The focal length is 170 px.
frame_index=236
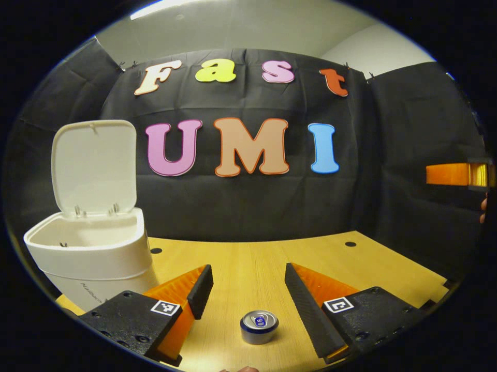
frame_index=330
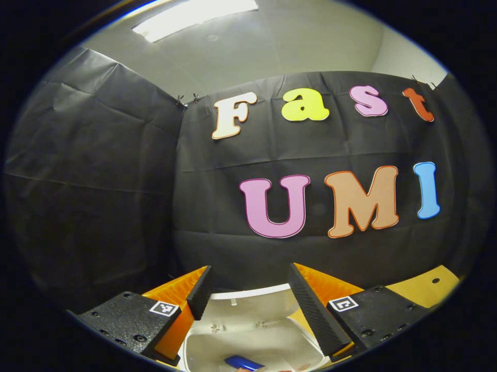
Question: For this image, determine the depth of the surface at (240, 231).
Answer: 28.9 inches

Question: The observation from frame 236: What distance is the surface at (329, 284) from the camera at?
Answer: 3.4 inches

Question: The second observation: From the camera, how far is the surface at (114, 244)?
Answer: 16.4 inches

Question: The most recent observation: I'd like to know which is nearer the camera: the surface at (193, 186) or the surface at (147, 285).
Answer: the surface at (147, 285)

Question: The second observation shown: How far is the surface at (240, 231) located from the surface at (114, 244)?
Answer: 22.0 inches

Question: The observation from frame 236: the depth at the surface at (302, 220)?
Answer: 30.5 inches

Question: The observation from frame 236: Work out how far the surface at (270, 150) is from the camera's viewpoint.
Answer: 28.7 inches

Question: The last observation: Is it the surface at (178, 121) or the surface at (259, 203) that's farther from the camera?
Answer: the surface at (178, 121)

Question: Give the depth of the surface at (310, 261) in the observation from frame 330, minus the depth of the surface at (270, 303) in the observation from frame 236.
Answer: 12.9 inches

